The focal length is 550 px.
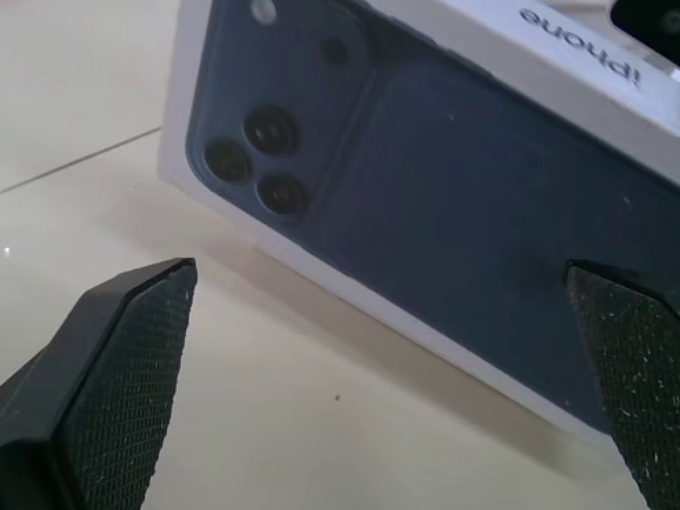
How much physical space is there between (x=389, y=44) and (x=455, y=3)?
0.73 inches

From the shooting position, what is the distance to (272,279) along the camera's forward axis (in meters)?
0.222

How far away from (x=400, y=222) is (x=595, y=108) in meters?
0.062

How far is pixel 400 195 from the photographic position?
16.0 cm

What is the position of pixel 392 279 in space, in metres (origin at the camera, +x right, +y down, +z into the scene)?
(0.017, 0.008, 0.181)

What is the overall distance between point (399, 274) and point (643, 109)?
85 millimetres

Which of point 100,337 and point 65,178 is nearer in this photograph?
point 100,337

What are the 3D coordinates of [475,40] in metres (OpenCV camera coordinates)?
(0.032, -0.051, 0.126)

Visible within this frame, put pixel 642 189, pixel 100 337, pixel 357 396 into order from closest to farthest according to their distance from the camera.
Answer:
pixel 100 337 → pixel 642 189 → pixel 357 396

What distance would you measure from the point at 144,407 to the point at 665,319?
0.244 ft

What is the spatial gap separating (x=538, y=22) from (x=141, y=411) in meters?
0.130

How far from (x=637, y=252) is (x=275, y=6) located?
0.376 ft

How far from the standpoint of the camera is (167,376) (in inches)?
3.55

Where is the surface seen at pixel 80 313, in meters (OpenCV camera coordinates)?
(-0.035, 0.008, 0.073)

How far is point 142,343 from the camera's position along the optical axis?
0.078m

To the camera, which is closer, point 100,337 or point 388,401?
point 100,337

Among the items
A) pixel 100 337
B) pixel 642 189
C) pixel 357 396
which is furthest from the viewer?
pixel 357 396

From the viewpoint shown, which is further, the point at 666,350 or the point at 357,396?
the point at 357,396

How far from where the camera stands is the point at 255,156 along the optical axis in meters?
0.174

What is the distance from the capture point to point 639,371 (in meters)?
0.080

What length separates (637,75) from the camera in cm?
14.3

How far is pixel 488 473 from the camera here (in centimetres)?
18.3

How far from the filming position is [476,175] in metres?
0.148
